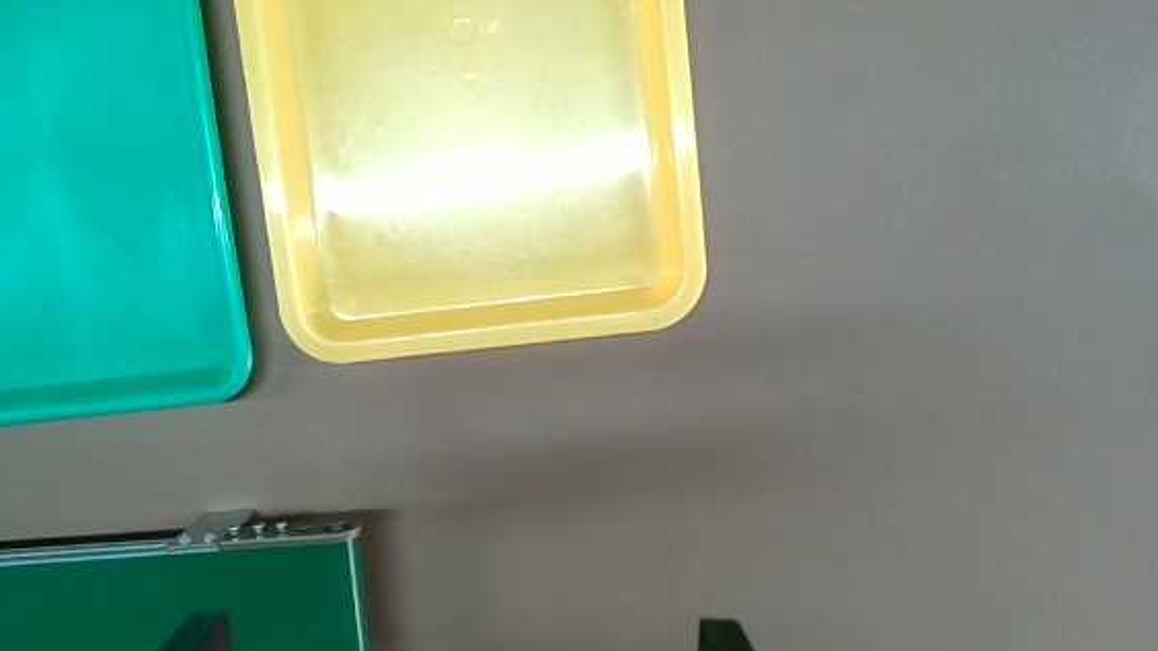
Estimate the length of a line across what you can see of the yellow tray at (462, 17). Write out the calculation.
Real span ≈ 26.3 cm
Edges: (251, 109), (687, 72)
Span in pixels = sqrt((687 - 251)^2 + (109 - 72)^2) = 438 px
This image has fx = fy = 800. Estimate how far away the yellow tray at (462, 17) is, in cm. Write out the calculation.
Distance from the camera = focal length * real span / span in pixels = 800 * 26.3 / 438 = 48.0 cm
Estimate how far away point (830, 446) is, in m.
0.53
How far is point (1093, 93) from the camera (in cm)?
49.5
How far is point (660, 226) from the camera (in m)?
0.51
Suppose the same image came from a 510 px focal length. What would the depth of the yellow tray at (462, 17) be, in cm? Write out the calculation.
Distance from the camera = focal length * real span / span in pixels = 510 * 26.3 / 438 = 30.6 cm
